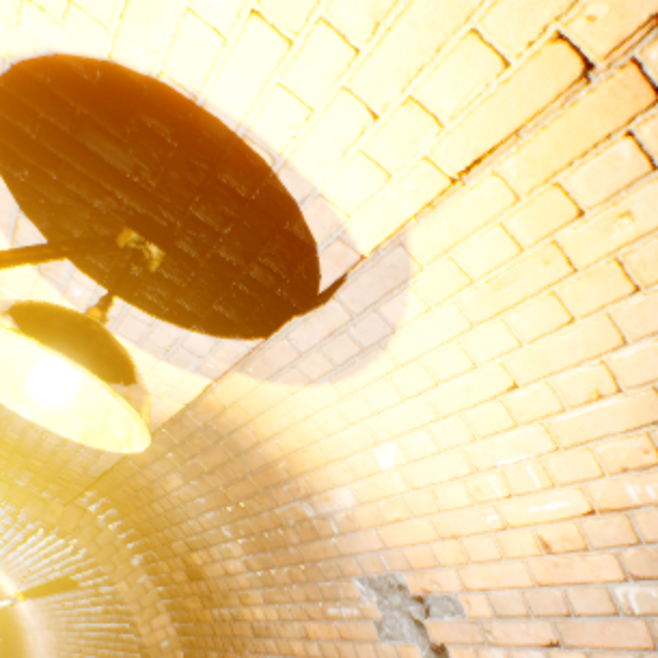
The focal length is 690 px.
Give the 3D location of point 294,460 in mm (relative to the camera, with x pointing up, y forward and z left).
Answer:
(-510, 2568, 128)

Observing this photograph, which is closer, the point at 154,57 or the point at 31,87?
the point at 154,57

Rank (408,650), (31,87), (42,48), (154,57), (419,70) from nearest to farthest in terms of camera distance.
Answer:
(419,70)
(154,57)
(42,48)
(31,87)
(408,650)

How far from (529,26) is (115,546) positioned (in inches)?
178

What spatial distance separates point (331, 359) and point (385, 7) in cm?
111

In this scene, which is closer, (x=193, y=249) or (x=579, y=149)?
(x=579, y=149)

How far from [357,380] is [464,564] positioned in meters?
0.68

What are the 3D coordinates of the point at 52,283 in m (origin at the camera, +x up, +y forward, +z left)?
(0.12, 2.18, 0.84)

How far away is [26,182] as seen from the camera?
1813 millimetres

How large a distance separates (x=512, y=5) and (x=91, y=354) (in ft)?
3.08

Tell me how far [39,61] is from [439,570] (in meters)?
1.77

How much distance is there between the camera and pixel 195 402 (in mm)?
2750

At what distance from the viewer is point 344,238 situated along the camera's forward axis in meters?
1.54

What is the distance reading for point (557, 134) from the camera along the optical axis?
4.19 feet

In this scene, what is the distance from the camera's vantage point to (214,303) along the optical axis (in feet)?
6.33

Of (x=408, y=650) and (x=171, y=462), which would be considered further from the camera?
(x=171, y=462)

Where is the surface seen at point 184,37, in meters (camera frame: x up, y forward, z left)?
(0.49, 1.30, 0.25)

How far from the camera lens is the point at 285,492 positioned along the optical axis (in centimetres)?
274

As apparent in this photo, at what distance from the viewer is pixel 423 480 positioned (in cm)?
209

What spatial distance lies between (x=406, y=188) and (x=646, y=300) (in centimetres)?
51

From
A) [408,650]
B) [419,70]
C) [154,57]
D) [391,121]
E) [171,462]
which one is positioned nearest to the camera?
[419,70]

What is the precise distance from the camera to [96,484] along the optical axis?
4.26m

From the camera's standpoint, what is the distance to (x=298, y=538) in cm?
284
